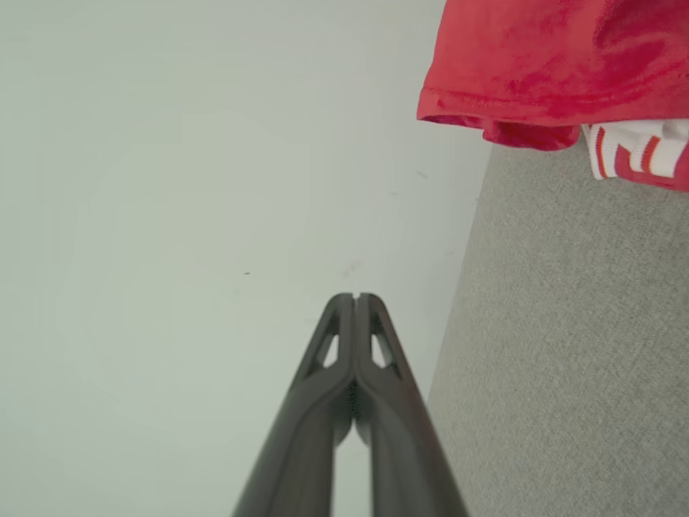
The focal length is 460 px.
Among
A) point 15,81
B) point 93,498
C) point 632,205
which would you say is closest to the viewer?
point 632,205

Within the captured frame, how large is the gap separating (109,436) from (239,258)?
0.933 ft

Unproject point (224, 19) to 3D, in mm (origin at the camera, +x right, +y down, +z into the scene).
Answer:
(-113, -225, 430)

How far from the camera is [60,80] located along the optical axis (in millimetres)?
441

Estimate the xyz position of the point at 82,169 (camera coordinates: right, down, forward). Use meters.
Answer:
(-0.264, -0.090, 0.470)

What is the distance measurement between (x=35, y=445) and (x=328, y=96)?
0.555m

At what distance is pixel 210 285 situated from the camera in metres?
0.518

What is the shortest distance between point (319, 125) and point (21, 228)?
0.332 m

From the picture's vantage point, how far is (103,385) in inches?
21.83

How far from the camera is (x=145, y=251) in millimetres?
501

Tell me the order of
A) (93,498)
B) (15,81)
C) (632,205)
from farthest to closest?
(93,498) → (15,81) → (632,205)

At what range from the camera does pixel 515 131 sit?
0.186 metres

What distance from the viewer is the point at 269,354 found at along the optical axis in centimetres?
54.1

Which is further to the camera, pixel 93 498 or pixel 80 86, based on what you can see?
pixel 93 498

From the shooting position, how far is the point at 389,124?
47.9 centimetres

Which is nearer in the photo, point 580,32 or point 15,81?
point 580,32

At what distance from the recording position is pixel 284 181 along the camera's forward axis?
1.587 ft

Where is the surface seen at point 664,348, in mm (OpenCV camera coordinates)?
(115, 33, 162)

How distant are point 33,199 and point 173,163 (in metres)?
0.152

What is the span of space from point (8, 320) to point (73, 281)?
0.096 m

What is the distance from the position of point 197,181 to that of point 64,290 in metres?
0.197

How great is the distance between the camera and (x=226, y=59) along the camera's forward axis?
441 mm
